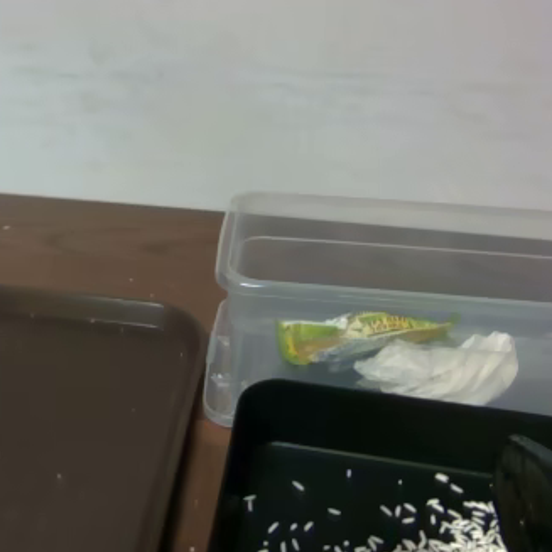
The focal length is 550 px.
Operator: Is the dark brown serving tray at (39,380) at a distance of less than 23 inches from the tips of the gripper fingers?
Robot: yes
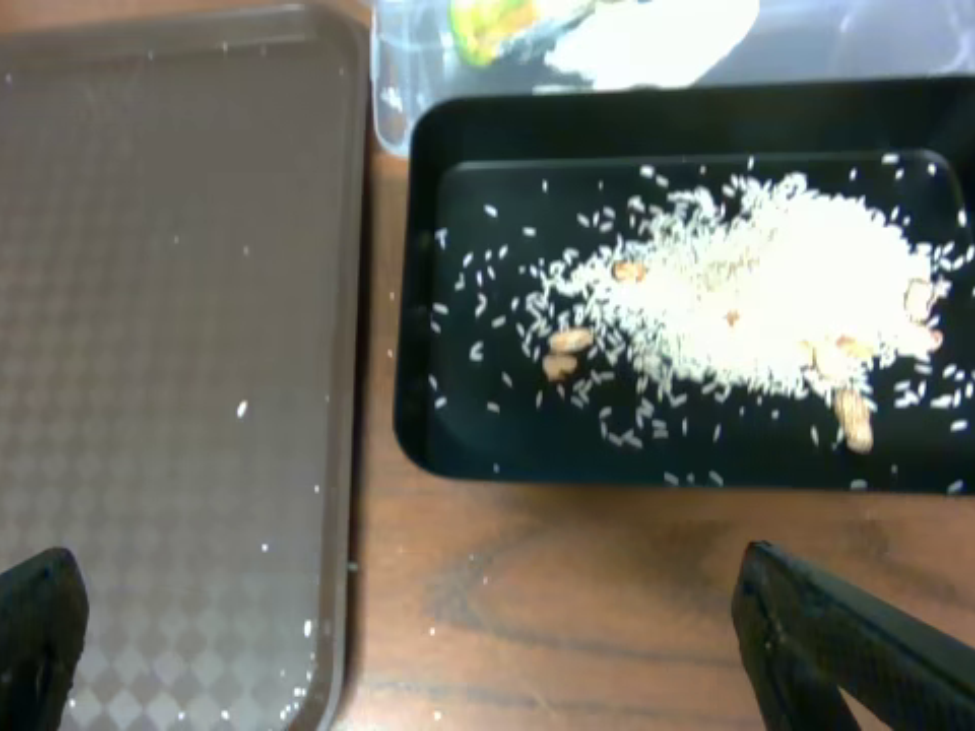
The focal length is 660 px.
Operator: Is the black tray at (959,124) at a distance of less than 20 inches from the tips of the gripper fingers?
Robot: yes
